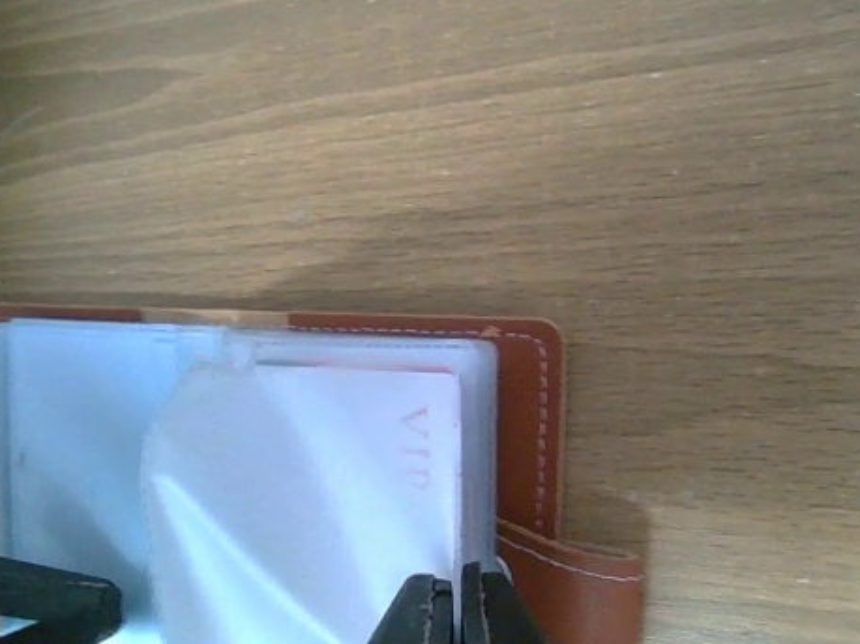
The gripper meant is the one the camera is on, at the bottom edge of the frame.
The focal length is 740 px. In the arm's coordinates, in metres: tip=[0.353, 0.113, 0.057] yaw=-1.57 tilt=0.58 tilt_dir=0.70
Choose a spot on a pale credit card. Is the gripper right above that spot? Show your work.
Pale credit card: at (386, 461)
Where the gripper would land: (553, 532)
Offset right in the picture: about -0.025 m
Offset up in the picture: about 0.014 m
Picture right, in the arm's axes = (cos(yaw), sin(yaw)) = (cos(-1.57), sin(-1.57)) = (0.001, -1.000)
Picture up, in the arm's axes = (-sin(yaw), cos(yaw)) = (1.000, 0.001)
Move = offset right * picture right + offset up * picture up = -0.025 * (0.001, -1.000) + 0.014 * (1.000, 0.001) = (0.014, 0.025) m
Goal = tip + move = (0.353, 0.113) + (0.014, 0.025) = (0.367, 0.138) m
Length of the move = sqrt(0.014^2 + 0.025^2) = 0.029 m
Lined up (within 0.02 m)? 0.029 >= 0.02, so no
